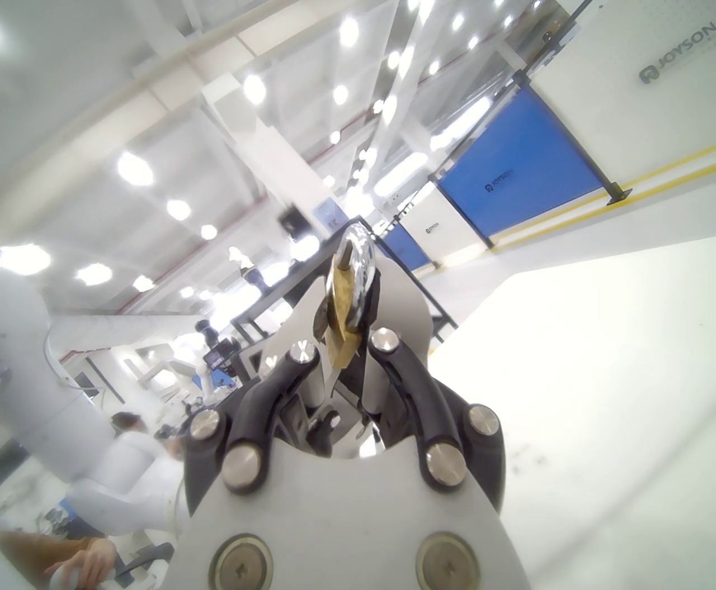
Between the brass lock at (x=341, y=329) and the point at (x=651, y=229), how far is it in metres?
=> About 2.03 m, straight-line.
Between the point at (x=243, y=126) and the point at (x=201, y=174), how far is it in metres?
=> About 1.20 m, straight-line.
Between the point at (x=338, y=186) and the point at (x=282, y=401), how far is it in metres?
=> About 5.72 m, straight-line.
Between the point at (x=156, y=184) and the point at (x=534, y=318), how far is it in metres?
=> About 3.89 m, straight-line.
